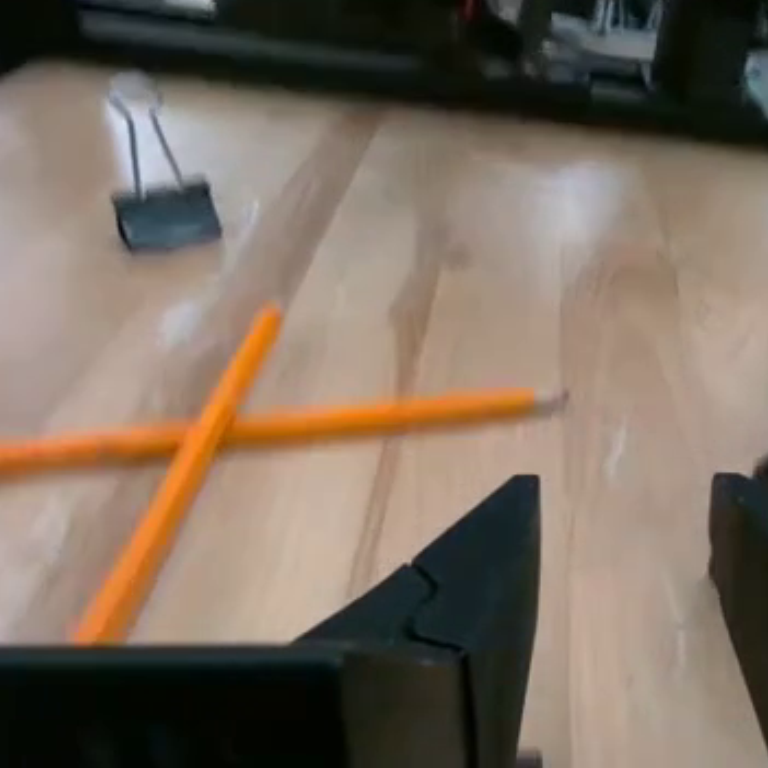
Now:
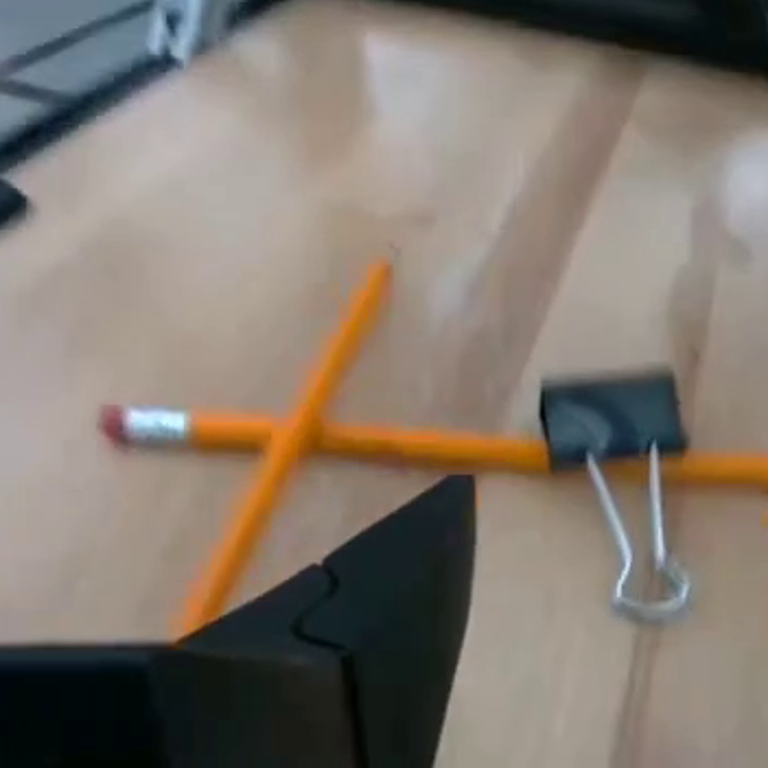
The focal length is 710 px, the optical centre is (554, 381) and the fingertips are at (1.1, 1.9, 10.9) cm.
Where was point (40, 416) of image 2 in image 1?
out of view
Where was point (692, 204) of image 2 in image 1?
[418, 226]
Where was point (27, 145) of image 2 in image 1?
out of view
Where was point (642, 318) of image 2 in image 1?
[367, 320]
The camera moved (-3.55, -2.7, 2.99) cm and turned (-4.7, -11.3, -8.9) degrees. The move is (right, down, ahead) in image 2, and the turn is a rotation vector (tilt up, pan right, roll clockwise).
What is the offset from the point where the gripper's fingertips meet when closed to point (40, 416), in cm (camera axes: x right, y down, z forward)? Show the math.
In image 1: out of view, so can't triangulate
Estimated depth ≈ 16.4 cm
Right of the camera = (x − centre x) × depth / focal length = (40 − 554) × 16.4 / 710 = -11.9 cm
Down from the camera = (y − centre y) × depth / focal length = (416 − 381) × 16.4 / 710 = 0.8 cm
From the fingertips = (right, down, depth) − fingertips = (-11.9, 0.8, 16.4) − (1.1, 1.9, 10.9) = (-13.0, -1.1, 5.5) cm
Would closing now pinch that exact spot? no
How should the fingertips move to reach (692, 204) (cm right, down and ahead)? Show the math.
In image 1: (418, 226)
Lens distortion: small
Without the rotation = (418, 226) rotated by (4.7, 11.3, 8.9) degrees = (588, 158)
Shift in x = 588 − 692 = -104 px
Pixels from centre = 588 − 554 = 34 px
Depth = (focal length × move right − pixels from centre × move ahead) / shift = (710 × (-3.55) − 34 × 2.99) / (-104) = (-2520.5 − 101.66) / (-104) = -2622.16 / (-104) = 25.2 cm
Right of the camera = (x − centre x) × depth / focal length = (692 − 554) × 25.2 / 710 = 4.9 cm
Down from the camera = (y − centre y) × depth / focal length = (204 − 381) × 25.2 / 710 = -6.3 cm
From the fingertips = (right, down, depth) − fingertips = (4.9, -6.3, 25.2) − (1.1, 1.9, 10.9) = (3.8, -8.2, 14.3) cm
Would closing now pinch that exact spot? no
